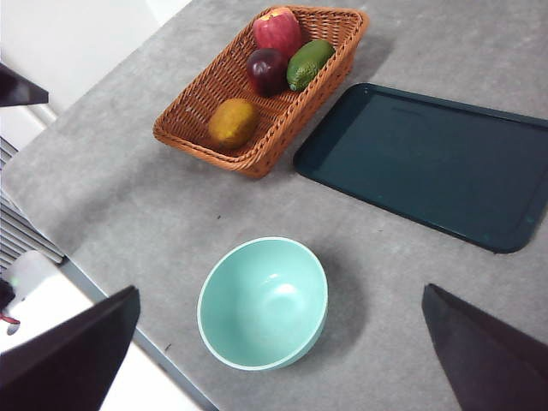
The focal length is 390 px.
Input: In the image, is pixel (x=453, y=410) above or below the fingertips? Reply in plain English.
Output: Pixel (x=453, y=410) appears below the fingertips in the image.
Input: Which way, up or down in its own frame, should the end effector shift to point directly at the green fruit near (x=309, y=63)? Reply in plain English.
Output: To aim directly at the green fruit near (x=309, y=63), the end effector must shift, in its own frame, up.
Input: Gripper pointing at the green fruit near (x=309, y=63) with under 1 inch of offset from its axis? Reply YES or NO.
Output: NO
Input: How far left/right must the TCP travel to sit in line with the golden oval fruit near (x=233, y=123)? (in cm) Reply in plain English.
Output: For the fingers to line up with the golden oval fruit near (x=233, y=123), the hand should shift 6.0 centimetres left.
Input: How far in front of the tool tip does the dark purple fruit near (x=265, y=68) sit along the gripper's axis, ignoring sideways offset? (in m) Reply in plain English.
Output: The forward distance from the fingertips along the gripper's axis to the dark purple fruit near (x=265, y=68) is 0.443 metres.
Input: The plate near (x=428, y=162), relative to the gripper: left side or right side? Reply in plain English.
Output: To grasp the plate near (x=428, y=162), the jaws have to slide right.
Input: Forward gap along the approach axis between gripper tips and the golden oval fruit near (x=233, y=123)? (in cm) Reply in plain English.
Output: Along where the gripper points, the separation between its tips and the golden oval fruit near (x=233, y=123) is 38.9 centimetres.
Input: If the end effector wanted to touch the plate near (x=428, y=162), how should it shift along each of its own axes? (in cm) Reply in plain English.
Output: In the gripper's frame, the offset from the fingertips to the plate near (x=428, y=162) is 16.0 centimetres right, 3.7 centimetres down and 30.4 centimetres forward.
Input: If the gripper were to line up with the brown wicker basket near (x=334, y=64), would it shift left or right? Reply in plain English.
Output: From the hand's current position, the brown wicker basket near (x=334, y=64) is to the right.
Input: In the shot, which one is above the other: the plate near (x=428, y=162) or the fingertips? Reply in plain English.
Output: The plate near (x=428, y=162) appears above the fingertips in the shot.
